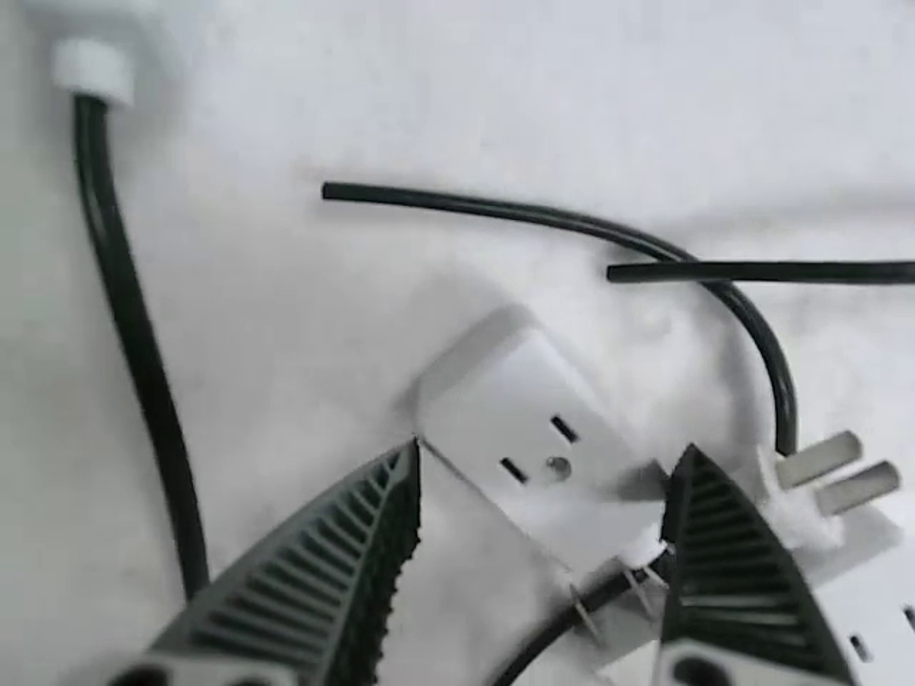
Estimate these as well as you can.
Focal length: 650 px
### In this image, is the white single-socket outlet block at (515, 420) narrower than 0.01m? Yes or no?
No.

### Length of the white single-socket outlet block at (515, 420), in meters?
Roughly 0.055m.

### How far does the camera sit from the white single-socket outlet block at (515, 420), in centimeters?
I'd estimate 12.2cm.

